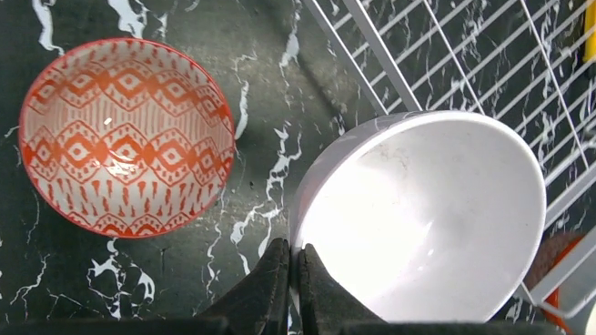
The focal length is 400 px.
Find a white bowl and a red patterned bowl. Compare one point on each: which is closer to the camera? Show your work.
White bowl: at (418, 211), depth ≈ 19.4 cm
Red patterned bowl: at (128, 126), depth ≈ 26.8 cm
Compare the depths: 19.4 < 26.8
Answer: white bowl
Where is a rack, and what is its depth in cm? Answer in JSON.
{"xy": [385, 18], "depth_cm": 34.9}
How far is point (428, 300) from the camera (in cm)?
18.8
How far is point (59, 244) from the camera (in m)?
0.303
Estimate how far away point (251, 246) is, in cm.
35.9
